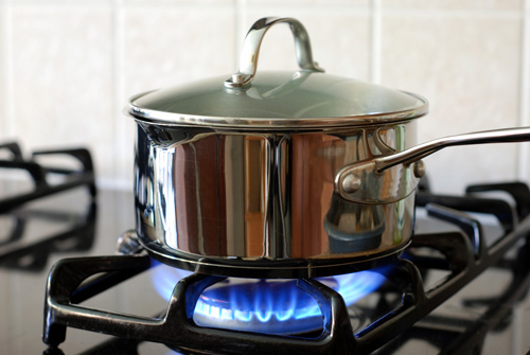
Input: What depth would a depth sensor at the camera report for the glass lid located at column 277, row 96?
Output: 684 mm.
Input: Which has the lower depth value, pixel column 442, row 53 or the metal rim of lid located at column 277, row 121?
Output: The metal rim of lid located at column 277, row 121.
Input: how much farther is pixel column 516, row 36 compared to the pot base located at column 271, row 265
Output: 287 mm.
